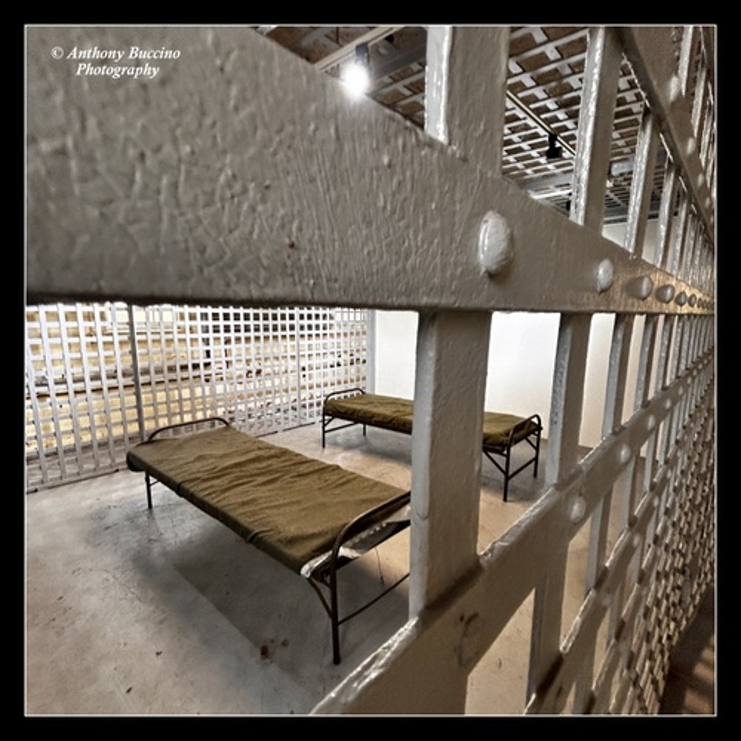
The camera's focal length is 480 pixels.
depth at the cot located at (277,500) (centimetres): 194
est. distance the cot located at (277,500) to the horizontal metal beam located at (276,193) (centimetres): 175
